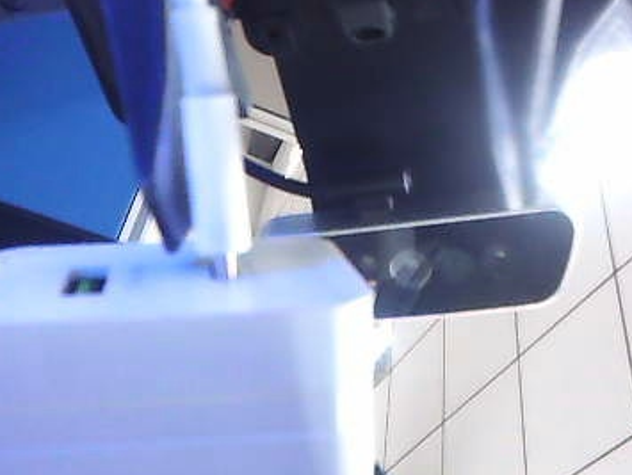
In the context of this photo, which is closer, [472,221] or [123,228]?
[472,221]

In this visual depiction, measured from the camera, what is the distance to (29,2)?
165 millimetres

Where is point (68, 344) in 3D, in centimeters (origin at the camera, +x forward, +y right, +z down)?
(7.6, -2.3, 1.0)

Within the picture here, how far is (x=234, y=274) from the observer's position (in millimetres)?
90

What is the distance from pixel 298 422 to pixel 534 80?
65 millimetres

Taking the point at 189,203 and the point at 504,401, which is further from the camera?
the point at 504,401

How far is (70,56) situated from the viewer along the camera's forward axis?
2.172 feet

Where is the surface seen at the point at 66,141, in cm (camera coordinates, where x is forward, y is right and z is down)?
(62.3, -19.7, -7.5)

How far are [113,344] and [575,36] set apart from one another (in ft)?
0.32

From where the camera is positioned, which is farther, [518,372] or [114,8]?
[518,372]

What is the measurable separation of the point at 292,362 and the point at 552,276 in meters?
0.12

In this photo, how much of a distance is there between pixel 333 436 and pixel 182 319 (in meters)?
0.02

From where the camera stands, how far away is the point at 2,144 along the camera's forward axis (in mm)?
597

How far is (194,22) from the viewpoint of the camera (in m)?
0.10

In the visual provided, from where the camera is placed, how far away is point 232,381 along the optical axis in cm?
7.9

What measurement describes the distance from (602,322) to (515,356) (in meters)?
0.47

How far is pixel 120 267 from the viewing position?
0.300ft

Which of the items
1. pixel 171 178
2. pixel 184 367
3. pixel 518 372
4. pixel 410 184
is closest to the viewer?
pixel 184 367

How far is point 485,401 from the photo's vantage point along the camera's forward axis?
3.40 metres

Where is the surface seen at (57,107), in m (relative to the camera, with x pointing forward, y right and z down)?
(0.637, -0.209, -0.105)

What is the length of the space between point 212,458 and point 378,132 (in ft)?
0.37

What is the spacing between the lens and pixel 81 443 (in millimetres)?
78

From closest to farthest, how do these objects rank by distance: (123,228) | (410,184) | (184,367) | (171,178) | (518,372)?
(184,367), (171,178), (410,184), (123,228), (518,372)
